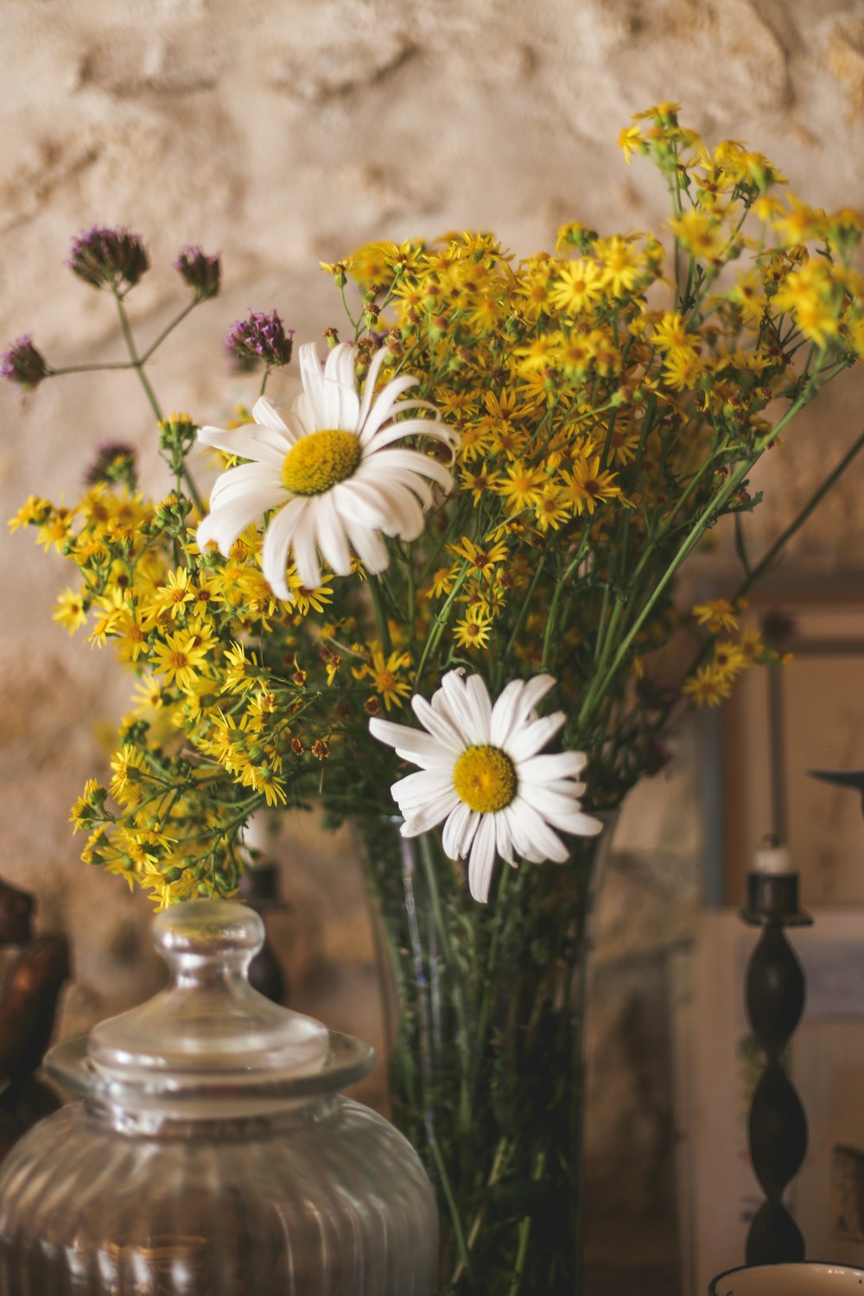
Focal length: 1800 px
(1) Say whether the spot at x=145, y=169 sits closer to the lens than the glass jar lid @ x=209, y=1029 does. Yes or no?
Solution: no
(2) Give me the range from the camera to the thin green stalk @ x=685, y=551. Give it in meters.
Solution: 0.690 meters
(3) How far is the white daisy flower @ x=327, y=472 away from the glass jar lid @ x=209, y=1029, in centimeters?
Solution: 20.4 centimeters
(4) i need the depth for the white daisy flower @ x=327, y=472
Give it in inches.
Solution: 26.0 inches
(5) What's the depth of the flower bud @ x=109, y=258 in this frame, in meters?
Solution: 0.773 meters
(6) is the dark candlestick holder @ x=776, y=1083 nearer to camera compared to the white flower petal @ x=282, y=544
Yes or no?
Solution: no
